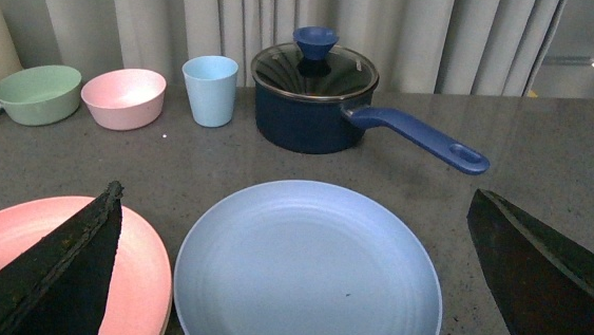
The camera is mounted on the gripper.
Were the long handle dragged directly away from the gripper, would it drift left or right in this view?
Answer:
right
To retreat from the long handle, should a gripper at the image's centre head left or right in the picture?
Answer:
left
